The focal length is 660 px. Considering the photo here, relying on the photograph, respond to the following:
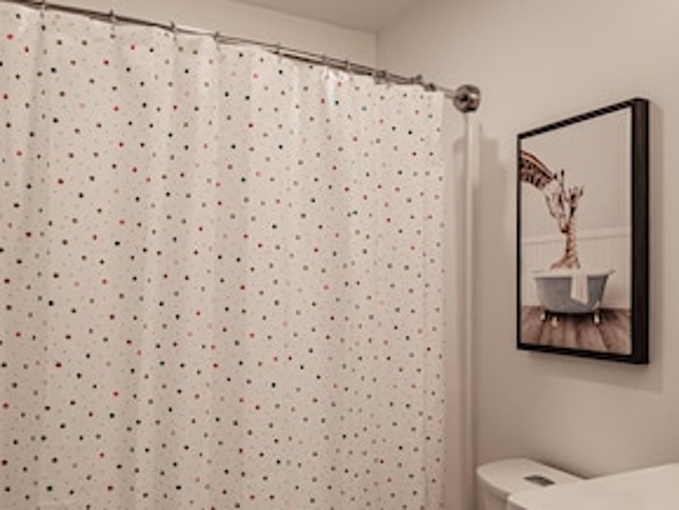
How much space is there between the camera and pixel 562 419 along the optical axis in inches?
69.0

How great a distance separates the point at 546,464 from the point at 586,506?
0.84 m

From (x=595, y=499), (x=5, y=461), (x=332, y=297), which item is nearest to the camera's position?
(x=595, y=499)

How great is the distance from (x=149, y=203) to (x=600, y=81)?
119cm

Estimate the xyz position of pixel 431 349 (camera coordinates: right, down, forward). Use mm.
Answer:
(297, 298, 2022)

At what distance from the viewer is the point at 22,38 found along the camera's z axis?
1685 millimetres

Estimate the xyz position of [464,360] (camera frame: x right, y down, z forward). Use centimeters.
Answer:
(44, 37, 222)

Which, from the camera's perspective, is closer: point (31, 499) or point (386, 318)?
point (31, 499)

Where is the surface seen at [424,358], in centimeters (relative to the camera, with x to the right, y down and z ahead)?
(27, 33, 201)

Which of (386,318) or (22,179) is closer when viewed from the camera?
(22,179)

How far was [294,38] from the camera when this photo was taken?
2839mm

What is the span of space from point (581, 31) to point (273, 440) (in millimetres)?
1384

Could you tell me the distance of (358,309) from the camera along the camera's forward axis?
1932 millimetres

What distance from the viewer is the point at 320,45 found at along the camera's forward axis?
2.88 m

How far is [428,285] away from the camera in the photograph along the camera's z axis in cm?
203

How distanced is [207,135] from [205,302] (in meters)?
0.43

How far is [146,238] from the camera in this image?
1734 mm

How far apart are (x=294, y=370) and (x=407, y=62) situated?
144cm

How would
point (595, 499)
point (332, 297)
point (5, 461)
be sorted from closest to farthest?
point (595, 499) < point (5, 461) < point (332, 297)

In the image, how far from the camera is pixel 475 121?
2.24m

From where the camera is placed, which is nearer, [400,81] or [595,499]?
[595,499]

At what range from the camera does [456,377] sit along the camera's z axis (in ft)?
7.34

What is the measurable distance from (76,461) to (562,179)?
4.62 feet
